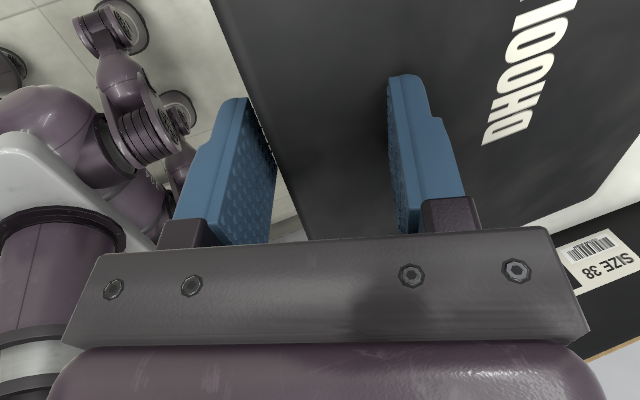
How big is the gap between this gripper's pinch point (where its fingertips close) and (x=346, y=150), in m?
0.011

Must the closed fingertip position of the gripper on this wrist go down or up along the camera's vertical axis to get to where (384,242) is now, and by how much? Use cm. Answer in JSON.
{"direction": "down", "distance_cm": 3.5}

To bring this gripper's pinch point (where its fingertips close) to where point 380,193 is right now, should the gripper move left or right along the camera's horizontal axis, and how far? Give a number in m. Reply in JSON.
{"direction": "right", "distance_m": 0.026}

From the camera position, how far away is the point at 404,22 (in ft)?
0.322

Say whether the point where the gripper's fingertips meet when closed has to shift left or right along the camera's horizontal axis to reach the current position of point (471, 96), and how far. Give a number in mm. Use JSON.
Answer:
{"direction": "right", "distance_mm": 55}

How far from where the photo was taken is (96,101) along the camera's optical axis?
104.2 centimetres

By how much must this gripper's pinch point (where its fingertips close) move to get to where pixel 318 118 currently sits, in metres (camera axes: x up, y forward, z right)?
(0.000, -0.015, -0.002)

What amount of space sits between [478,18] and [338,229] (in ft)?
0.334

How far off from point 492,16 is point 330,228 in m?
0.104

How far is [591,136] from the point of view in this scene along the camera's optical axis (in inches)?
7.12

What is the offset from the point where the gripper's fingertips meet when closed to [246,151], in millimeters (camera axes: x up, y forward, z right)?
(-11, -17, -26)

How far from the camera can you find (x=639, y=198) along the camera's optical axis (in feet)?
1.285

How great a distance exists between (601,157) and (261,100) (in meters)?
0.211

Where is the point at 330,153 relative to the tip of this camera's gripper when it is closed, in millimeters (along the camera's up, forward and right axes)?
(-10, -1, 2)

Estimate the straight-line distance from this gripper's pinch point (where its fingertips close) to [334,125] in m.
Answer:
0.011

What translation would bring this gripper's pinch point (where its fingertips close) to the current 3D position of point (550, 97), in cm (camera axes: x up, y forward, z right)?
(1.7, 1.7, 9.6)

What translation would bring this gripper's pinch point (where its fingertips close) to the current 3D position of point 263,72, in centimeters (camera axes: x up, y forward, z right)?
(0.9, -3.4, -1.8)

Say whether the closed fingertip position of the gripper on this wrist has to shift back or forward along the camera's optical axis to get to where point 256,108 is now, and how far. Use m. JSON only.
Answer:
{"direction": "back", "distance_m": 0.025}

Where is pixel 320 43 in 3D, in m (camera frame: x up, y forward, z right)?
(0.043, 0.095, 0.000)

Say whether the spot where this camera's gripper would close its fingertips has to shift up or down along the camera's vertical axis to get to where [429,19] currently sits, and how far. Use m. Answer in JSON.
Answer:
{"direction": "up", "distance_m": 0.026}
